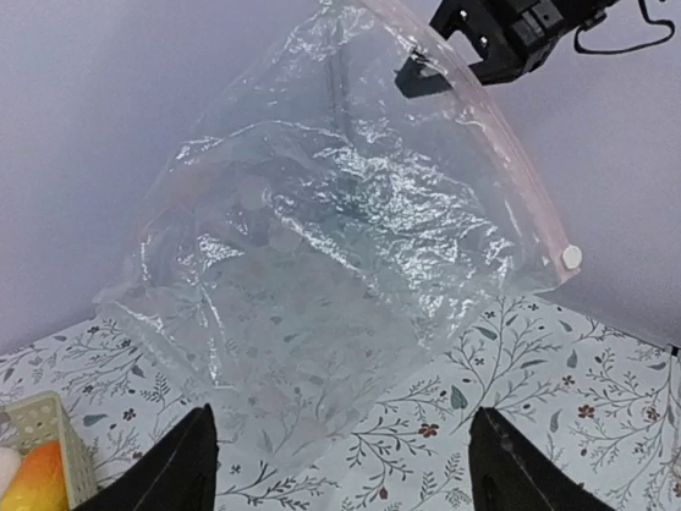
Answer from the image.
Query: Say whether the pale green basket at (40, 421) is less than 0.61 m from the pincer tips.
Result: Yes.
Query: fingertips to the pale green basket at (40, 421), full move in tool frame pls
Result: 0.290 m left / 0.215 m down / 0.120 m forward.
